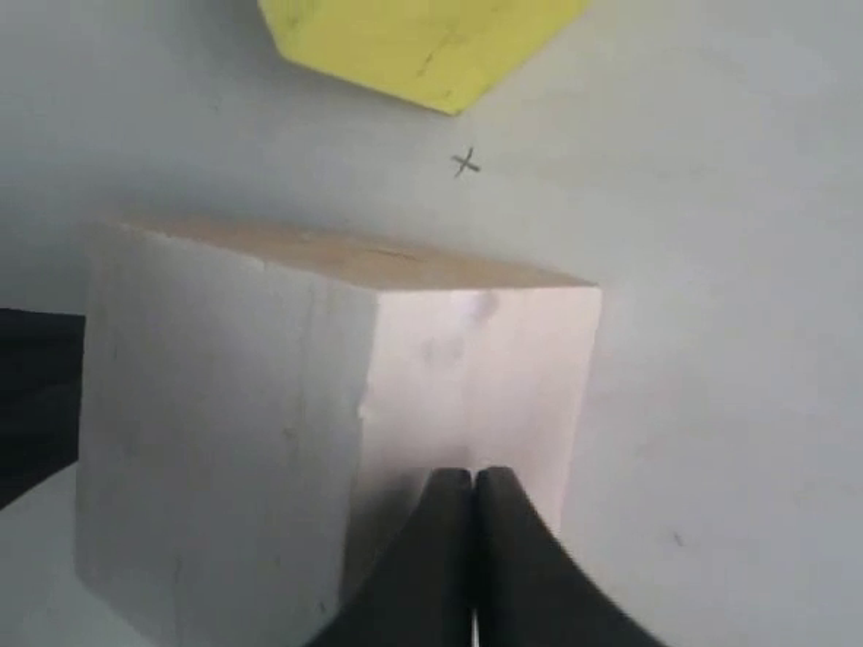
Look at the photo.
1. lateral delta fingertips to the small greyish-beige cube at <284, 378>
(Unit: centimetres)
left 3.2 centimetres
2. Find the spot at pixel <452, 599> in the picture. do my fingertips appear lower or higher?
higher
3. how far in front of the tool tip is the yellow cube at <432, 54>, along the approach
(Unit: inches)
approximately 2.7 inches
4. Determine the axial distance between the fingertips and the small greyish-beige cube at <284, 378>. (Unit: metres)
approximately 0.009 metres
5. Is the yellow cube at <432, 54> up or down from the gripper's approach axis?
up
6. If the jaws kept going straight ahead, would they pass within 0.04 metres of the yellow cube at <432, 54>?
no
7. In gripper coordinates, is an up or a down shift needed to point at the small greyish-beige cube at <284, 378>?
up
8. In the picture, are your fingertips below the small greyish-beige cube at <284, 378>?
yes
